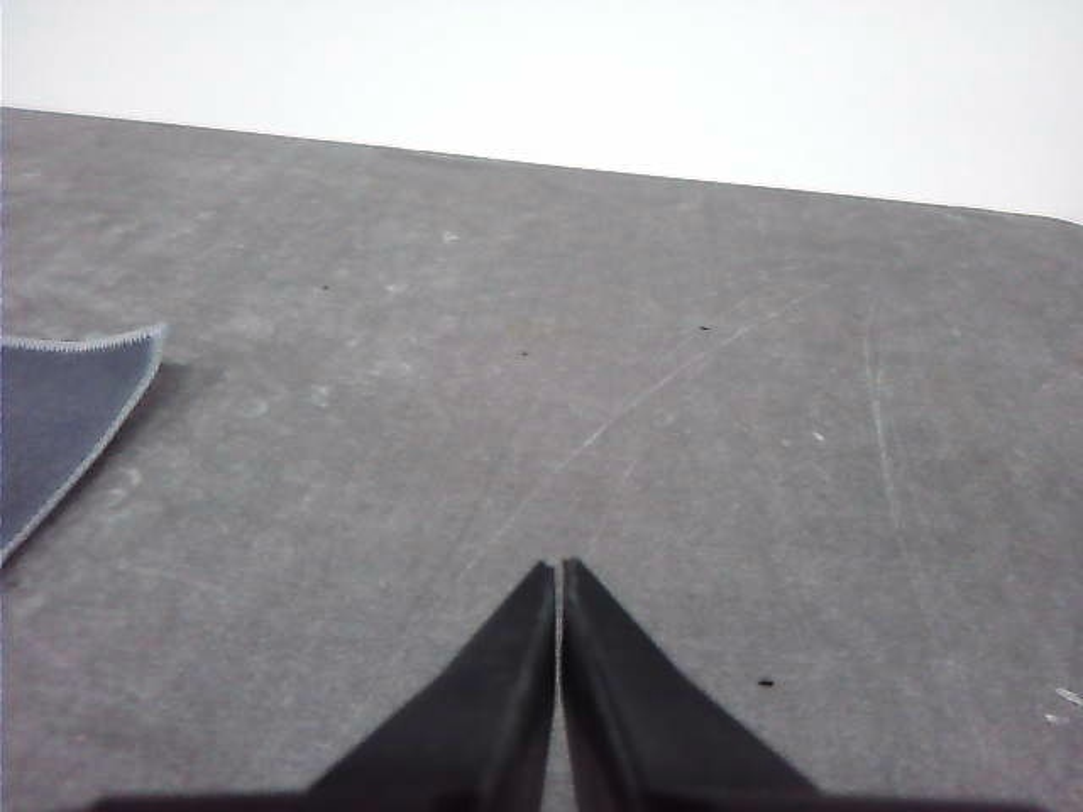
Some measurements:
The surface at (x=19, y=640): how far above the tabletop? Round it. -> Its height is 0 cm.
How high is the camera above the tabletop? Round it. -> The camera is at 21 cm.
